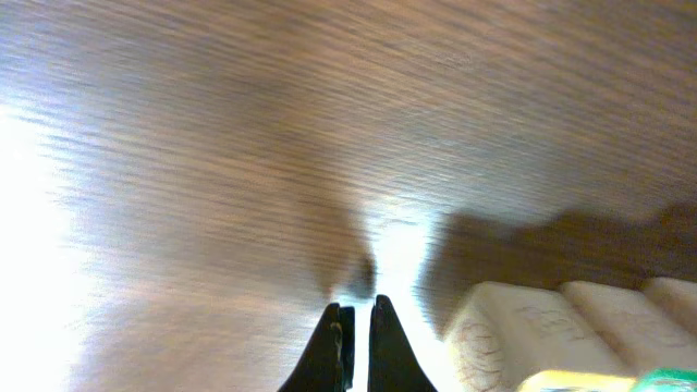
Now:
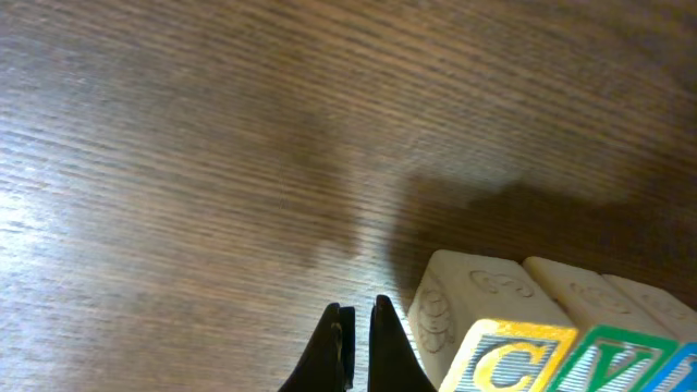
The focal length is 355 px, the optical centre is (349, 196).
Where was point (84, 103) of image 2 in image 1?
[137, 101]
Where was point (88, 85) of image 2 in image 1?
[143, 79]
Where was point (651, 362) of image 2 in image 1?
out of view
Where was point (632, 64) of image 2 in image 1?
out of view
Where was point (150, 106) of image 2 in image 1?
[215, 103]
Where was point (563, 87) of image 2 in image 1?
[680, 77]
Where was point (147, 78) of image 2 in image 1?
[213, 71]
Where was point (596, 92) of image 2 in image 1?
out of view
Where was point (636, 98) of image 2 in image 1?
out of view
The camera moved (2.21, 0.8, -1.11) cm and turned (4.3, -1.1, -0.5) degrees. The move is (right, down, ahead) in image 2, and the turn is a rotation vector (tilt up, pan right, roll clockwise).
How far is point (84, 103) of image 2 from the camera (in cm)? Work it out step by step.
Match in image 1: (137, 101)
Lens distortion: small
Corrected for the turn = (137, 101) rotated by (-4.3, 1.1, 0.5) degrees = (150, 128)
Disparity in x = 150 - 84 = 66 px
Pixels from centre = 150 - 349 = -199 px
Depth = (focal length · move right - pixels from centre · move ahead) / disparity = (355 · 2.21 - (-199) · (-1.11)) / 66 = (784.55 - 220.89) / 66 = 563.66 / 66 = 8.5 cm
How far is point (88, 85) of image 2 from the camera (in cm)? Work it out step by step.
Match in image 1: (143, 79)
Lens distortion: small
Corrected for the turn = (143, 79) rotated by (-4.3, 1.1, 0.5) degrees = (157, 107)
Disparity in x = 157 - 88 = 69 px
Pixels from centre = 157 - 349 = -192 px
Depth = (focal length · move right - pixels from centre · move ahead) / disparity = (355 · 2.21 - (-192) · (-1.11)) / 69 = (784.55 - 213.12) / 69 = 571.43 / 69 = 8.3 cm
